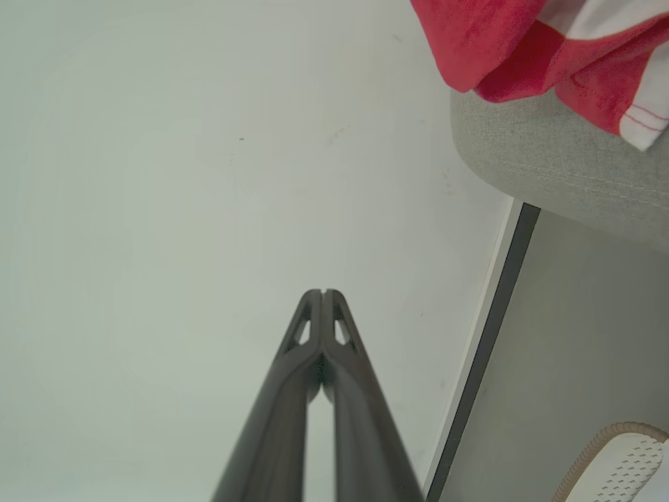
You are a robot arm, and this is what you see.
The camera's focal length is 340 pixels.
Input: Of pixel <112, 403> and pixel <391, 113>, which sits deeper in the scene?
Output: Pixel <112, 403>, by depth.
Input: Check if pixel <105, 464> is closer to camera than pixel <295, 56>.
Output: nope
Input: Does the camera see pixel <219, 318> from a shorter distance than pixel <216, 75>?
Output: nope
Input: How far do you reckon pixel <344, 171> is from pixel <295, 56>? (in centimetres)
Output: roughly 20.1 centimetres
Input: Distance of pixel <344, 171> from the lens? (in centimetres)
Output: 64.0 centimetres.
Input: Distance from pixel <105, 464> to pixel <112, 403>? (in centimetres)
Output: About 21.6 centimetres.
